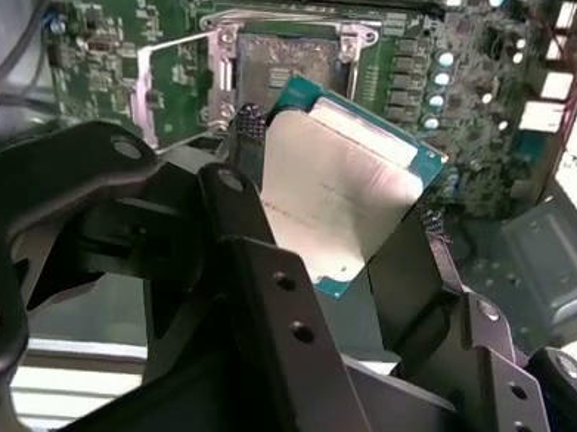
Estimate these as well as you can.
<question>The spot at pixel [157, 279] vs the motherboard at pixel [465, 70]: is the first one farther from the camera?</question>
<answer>no</answer>
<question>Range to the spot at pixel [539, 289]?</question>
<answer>30.4 cm</answer>
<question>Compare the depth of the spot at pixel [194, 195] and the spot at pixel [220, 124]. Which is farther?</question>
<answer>the spot at pixel [220, 124]</answer>
